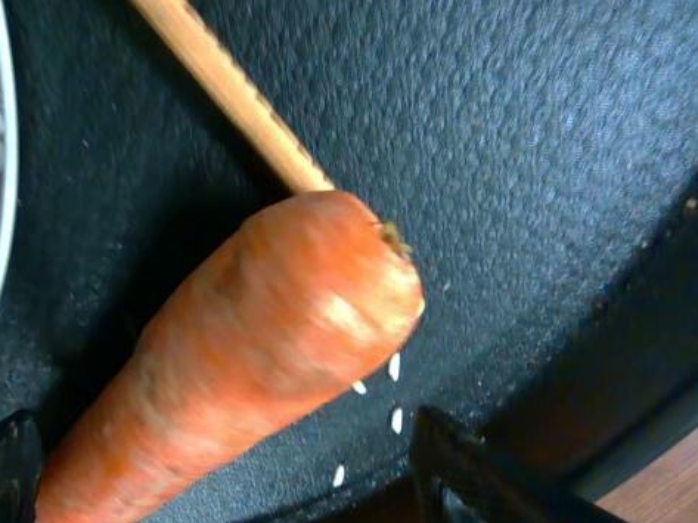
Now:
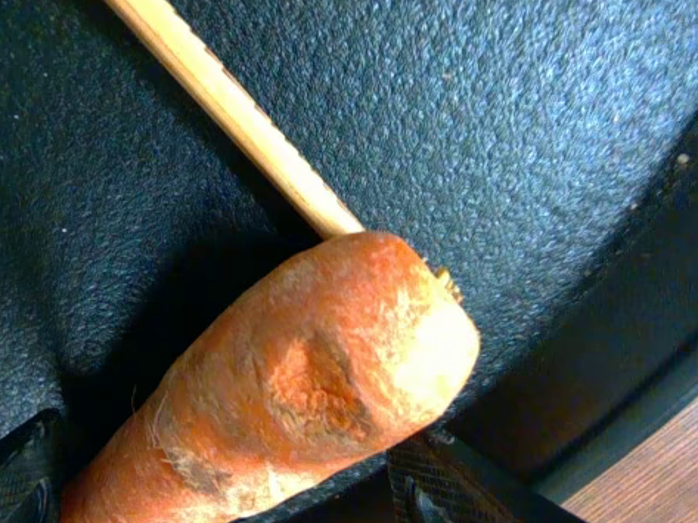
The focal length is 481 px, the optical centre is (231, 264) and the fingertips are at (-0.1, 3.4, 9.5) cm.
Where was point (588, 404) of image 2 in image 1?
[602, 424]
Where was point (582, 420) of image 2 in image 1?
[597, 439]
